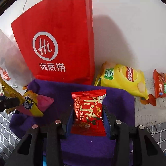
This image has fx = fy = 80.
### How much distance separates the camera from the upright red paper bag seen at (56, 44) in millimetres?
153 mm

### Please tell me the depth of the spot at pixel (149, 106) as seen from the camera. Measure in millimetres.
185 mm

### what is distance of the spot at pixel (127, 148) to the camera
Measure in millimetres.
36 mm

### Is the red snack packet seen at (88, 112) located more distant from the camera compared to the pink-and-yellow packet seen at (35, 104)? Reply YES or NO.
NO

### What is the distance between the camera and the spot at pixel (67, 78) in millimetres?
227 mm

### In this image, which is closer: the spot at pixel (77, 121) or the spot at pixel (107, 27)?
the spot at pixel (77, 121)

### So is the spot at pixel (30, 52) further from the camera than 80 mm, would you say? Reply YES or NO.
YES

